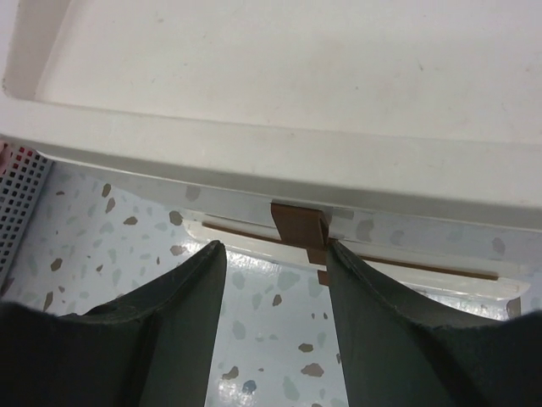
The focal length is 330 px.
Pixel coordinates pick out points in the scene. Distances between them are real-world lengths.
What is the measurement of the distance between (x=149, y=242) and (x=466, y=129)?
1.198 ft

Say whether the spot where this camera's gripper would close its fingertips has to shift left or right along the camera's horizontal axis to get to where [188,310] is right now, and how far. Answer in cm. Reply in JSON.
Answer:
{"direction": "left", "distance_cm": 2.2}

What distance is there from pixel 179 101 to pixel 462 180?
9.7 cm

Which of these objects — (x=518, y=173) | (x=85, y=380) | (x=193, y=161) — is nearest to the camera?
(x=85, y=380)

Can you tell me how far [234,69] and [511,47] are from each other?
8.7 centimetres

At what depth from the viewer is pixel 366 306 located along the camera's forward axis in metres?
0.083

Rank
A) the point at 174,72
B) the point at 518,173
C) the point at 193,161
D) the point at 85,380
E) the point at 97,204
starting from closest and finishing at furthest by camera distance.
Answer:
1. the point at 85,380
2. the point at 518,173
3. the point at 193,161
4. the point at 174,72
5. the point at 97,204

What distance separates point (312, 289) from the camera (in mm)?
330

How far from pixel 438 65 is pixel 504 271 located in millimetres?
174

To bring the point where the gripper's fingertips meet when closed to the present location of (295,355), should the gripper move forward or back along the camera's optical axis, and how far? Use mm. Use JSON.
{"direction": "forward", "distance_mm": 170}

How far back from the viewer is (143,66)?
0.431 ft

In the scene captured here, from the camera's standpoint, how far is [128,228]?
0.403 m

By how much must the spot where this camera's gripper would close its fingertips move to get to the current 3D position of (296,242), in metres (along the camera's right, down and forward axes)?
(0.010, -0.002, 0.006)

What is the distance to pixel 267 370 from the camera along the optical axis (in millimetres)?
322

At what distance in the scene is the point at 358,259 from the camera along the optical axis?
0.119 meters

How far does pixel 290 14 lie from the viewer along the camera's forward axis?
119 mm

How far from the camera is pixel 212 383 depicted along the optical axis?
0.332 m

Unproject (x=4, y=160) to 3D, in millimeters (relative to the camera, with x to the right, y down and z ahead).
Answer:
(-321, -56, 387)

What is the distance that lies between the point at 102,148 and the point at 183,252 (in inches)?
10.75

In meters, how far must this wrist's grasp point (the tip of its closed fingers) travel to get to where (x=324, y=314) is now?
0.197

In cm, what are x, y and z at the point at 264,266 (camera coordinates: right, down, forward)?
(-1.4, 6.0, 34.8)

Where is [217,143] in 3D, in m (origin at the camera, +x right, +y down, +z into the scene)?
(-0.019, -0.020, 0.104)

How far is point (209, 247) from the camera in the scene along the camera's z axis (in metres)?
0.134

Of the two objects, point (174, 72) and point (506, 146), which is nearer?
point (506, 146)

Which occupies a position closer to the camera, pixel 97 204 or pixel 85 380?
pixel 85 380

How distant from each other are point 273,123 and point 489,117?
63 millimetres

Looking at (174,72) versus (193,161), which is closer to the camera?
(193,161)
